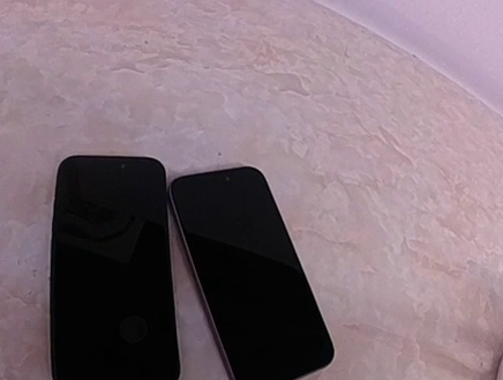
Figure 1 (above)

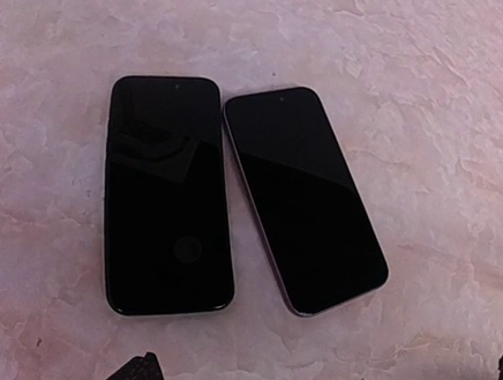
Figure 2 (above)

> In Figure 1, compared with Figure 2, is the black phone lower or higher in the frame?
lower
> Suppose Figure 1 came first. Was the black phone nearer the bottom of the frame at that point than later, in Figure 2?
yes
